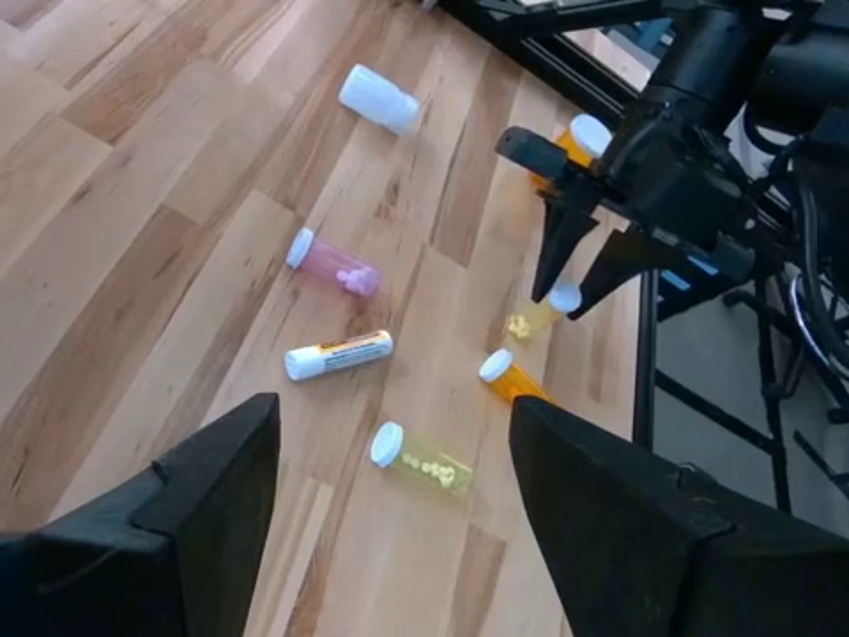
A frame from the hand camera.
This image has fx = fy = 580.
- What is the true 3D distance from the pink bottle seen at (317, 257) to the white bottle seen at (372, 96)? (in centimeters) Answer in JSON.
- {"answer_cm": 16.3}
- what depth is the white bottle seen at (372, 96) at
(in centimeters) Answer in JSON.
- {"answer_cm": 46.7}
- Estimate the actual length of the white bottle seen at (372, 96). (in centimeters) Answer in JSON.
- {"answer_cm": 6.6}
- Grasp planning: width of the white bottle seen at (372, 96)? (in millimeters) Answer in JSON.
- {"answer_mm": 35}
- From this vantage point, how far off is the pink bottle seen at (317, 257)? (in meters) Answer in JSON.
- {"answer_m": 0.393}
